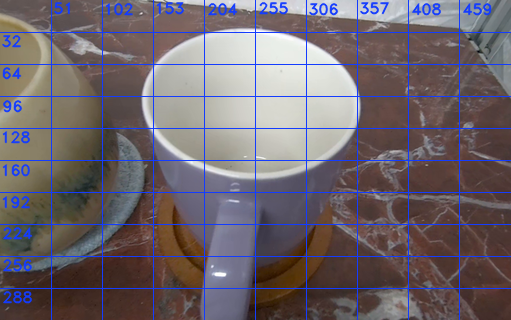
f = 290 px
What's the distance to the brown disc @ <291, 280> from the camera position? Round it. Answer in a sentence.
The brown disc @ <291, 280> has a depth from the camera of 16 centimetres.
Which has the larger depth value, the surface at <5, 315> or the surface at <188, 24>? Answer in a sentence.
Comparing the surface at <5, 315> with the surface at <188, 24>, the object at greater depth is the surface at <188, 24>.
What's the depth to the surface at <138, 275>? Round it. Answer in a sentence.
The camera sees the surface at <138, 275> at a depth of 17 centimetres.
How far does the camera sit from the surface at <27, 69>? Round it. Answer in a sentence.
The camera is separated from the surface at <27, 69> by 15 centimetres.
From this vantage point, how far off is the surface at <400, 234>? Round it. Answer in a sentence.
The distance between the camera and the surface at <400, 234> comes out to 19 centimetres.
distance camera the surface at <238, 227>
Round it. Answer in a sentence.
The surface at <238, 227> is at a depth of 10 centimetres.
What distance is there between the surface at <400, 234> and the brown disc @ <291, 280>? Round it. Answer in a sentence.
A string stretched from the surface at <400, 234> to the brown disc @ <291, 280> would measure 9 centimetres.
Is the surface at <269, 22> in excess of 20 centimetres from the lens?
yes
